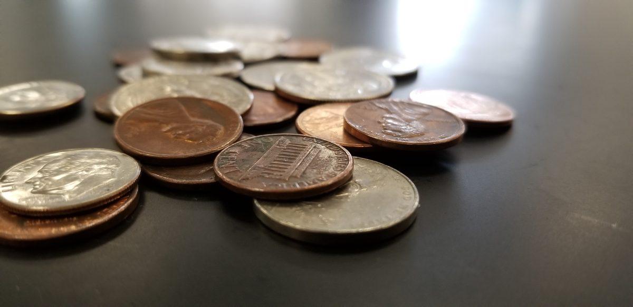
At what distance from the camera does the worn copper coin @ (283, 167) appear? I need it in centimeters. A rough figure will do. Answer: Its depth is about 8cm.
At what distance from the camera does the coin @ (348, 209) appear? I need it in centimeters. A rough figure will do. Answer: Its depth is about 8cm.
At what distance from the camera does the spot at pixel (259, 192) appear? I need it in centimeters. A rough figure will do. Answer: Its depth is about 8cm.
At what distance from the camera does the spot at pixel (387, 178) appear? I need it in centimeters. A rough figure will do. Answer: Its depth is about 9cm.
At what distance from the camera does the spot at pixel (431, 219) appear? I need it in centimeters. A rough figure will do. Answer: Its depth is about 8cm.
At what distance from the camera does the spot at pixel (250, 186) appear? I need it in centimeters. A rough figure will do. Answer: Its depth is about 8cm.
